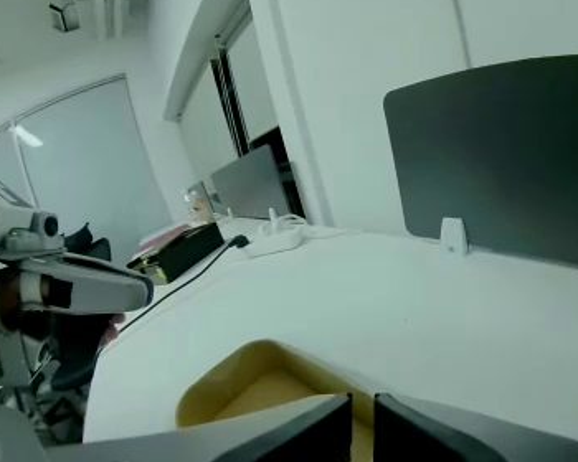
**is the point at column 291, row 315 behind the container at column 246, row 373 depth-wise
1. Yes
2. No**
1. Yes

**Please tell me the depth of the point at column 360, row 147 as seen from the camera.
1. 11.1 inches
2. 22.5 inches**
2. 22.5 inches

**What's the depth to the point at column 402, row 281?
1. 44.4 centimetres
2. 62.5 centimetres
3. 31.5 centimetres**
3. 31.5 centimetres

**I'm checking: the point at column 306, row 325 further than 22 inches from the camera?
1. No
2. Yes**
1. No

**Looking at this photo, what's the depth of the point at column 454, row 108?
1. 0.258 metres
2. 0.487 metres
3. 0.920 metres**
1. 0.258 metres

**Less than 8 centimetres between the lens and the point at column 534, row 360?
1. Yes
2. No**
2. No

